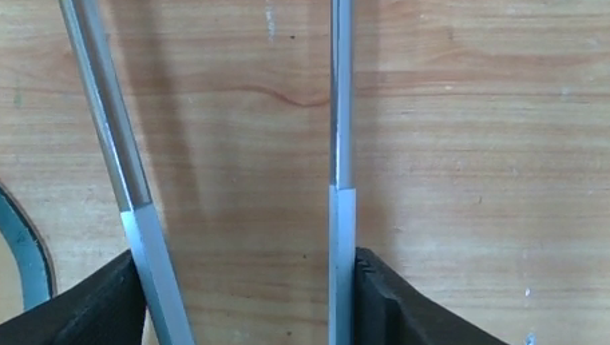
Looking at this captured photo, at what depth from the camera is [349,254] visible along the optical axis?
14.9 centimetres

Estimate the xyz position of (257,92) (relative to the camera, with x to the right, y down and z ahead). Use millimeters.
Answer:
(-13, -21, 152)

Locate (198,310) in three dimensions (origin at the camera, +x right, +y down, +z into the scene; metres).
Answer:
(-0.029, 0.037, 0.152)

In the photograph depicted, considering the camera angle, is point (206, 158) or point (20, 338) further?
point (206, 158)

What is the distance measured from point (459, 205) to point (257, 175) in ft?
0.177

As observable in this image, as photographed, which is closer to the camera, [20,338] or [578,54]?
[20,338]

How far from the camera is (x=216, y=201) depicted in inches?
5.99

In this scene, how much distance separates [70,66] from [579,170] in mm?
138

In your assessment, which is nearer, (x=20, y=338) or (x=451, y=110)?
(x=20, y=338)

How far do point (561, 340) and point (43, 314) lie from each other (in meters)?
0.129

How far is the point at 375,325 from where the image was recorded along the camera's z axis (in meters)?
0.114

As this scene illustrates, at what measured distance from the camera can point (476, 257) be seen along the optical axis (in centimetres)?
15.4

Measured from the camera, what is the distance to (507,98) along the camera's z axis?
0.506 ft

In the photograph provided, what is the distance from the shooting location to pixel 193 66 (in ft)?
0.498

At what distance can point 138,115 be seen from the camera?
15.1cm

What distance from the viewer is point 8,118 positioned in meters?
0.150

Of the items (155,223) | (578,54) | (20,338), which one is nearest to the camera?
(20,338)

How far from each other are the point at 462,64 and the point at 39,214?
119 millimetres

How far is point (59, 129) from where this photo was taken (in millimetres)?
151

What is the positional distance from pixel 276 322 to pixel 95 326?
0.061m

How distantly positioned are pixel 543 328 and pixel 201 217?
96mm

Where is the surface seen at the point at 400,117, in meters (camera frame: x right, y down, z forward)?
(0.025, -0.014, 0.154)

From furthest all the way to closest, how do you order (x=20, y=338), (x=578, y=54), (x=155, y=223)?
1. (x=578, y=54)
2. (x=155, y=223)
3. (x=20, y=338)
